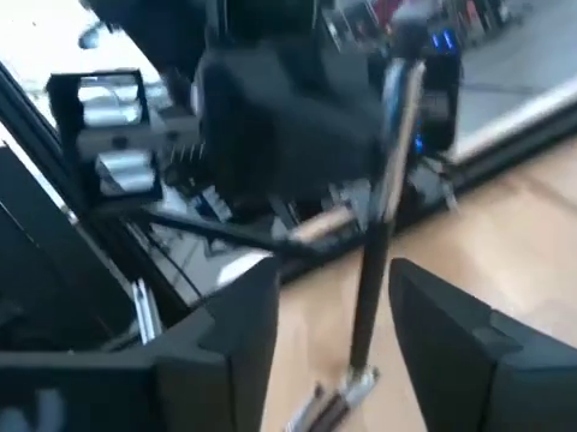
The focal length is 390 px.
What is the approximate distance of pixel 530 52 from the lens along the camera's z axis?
11.390 ft

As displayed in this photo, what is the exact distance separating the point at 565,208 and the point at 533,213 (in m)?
0.03

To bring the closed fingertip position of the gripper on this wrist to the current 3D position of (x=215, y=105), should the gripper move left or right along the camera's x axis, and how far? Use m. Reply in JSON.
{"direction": "left", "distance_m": 0.041}

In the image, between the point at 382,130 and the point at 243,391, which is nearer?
the point at 243,391

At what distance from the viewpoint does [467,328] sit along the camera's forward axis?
65mm

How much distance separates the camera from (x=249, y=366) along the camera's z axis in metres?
0.07

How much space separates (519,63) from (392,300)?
13.497 feet

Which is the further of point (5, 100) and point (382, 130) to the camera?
point (5, 100)

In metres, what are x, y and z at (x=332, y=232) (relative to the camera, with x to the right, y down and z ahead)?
(0.065, 0.024, 0.575)

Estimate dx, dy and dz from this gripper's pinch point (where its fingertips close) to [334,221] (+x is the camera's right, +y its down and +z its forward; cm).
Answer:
(6.0, -1.0, 51.0)

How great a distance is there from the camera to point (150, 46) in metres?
0.22

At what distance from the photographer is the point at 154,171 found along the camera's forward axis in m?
0.17

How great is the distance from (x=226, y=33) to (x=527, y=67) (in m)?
3.80

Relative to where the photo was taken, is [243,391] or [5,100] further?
[5,100]

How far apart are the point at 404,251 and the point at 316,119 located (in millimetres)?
373

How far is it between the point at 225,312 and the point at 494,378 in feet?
0.15

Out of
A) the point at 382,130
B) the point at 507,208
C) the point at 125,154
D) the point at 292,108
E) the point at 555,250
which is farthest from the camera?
the point at 507,208

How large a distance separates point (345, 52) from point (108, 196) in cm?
11.5

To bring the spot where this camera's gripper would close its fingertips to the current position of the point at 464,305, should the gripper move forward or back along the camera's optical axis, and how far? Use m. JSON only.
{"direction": "back", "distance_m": 0.035}

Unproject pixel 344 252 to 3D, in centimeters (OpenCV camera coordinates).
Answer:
(7.7, 5.0, 53.1)

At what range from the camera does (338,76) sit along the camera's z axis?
0.15 metres

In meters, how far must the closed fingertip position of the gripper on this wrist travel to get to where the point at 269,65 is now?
0.09

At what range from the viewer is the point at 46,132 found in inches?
18.41

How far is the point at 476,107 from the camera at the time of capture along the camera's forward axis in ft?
9.88

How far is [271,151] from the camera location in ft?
0.46

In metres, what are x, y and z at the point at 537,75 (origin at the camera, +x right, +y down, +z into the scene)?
(1.918, -1.085, 2.894)

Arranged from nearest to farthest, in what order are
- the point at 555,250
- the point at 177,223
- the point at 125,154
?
the point at 125,154, the point at 555,250, the point at 177,223
